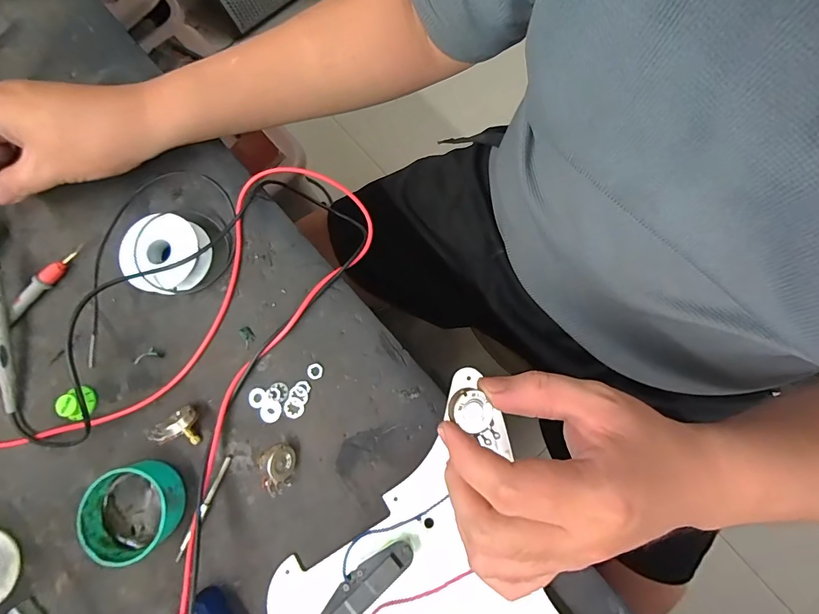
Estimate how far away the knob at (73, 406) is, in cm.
31.7
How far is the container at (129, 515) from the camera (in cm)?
29.5
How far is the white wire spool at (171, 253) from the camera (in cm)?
33.2
